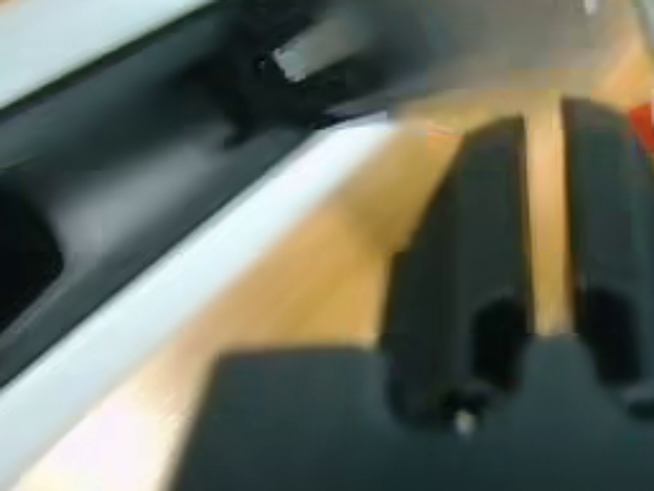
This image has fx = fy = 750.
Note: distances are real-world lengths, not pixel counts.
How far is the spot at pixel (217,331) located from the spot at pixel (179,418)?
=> About 0.049 metres.
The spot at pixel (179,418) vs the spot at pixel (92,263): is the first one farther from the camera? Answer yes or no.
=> Yes.
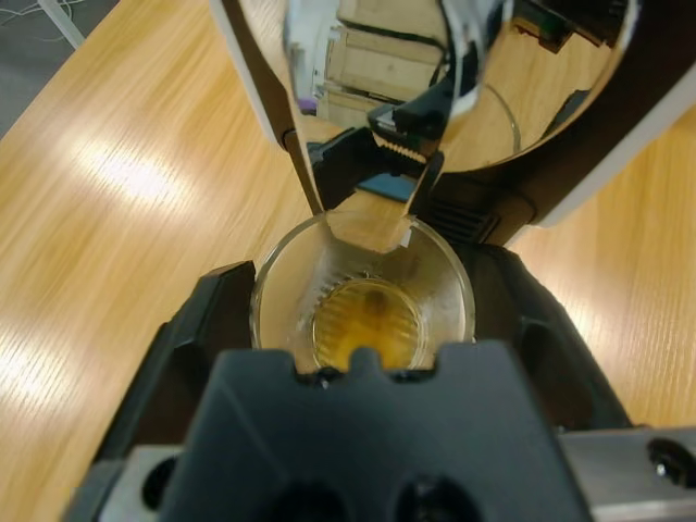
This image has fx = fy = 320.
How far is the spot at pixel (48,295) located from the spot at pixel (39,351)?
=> About 0.039 metres.
